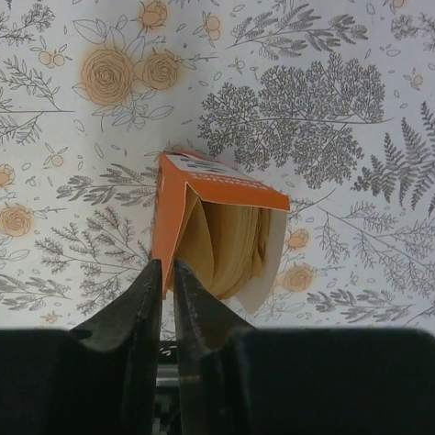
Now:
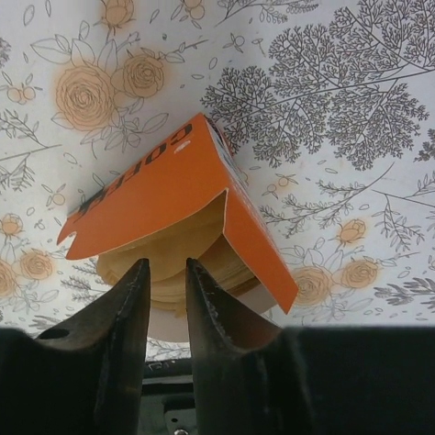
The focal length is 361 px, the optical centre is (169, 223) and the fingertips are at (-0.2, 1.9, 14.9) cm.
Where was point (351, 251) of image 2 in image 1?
[295, 257]
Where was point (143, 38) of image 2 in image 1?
[168, 41]
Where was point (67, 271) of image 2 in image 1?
[44, 232]
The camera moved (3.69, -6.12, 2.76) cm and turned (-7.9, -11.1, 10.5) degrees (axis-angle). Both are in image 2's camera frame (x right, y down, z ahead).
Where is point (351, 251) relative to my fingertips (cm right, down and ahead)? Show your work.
Same point in image 1: (295, 257)
Lens distortion: small
Without the rotation = (295, 257) rotated by (7.9, 11.1, -10.5) degrees = (380, 175)
Parallax in y = 175 - 251 = -76 px
Pixels from centre = 175 - 223 = -48 px
Depth = (focal length · move down - pixels from centre · move ahead) / parallax = (361 · (-6.12) - (-48) · 2.76) / (-76) = (-2209.32 - (-132.48)) / (-76) = -2076.84 / (-76) = 27.3 cm
Right of the camera ≈ 13.9 cm
Down from the camera ≈ 2.2 cm
Offset = (right, down, depth) - fingertips = (13.9, 2.2, 27.3) - (-0.2, 1.9, 14.9) = (14.1, 0.3, 12.4) cm
Between the fingers? no
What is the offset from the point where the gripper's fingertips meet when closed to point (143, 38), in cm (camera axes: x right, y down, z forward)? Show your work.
Same point in image 1: (168, 41)
Lens distortion: small
Without the rotation = (168, 41) rotated by (7.9, 11.1, -10.5) degrees = (200, -32)
Parallax in y = -32 - 38 = -70 px
Pixels from centre = -32 - 223 = -255 px
Depth = (focal length · move down - pixels from centre · move ahead) / parallax = (361 · (-6.12) - (-255) · 2.76) / (-70) = (-2209.32 - (-703.8)) / (-70) = -1505.52 / (-70) = 21.5 cm
Right of the camera = (x - centre x) · depth / focal length = (143 - 169) · 21.5 / 361 = -1.5 cm
Down from the camera = (y - centre y) · depth / focal length = (38 - 223) · 21.5 / 361 = -11.0 cm
Offset = (right, down, depth) - fingertips = (-1.5, -11.0, 21.5) - (-0.2, 1.9, 14.9) = (-1.3, -12.9, 6.6) cm
Between the fingers? no
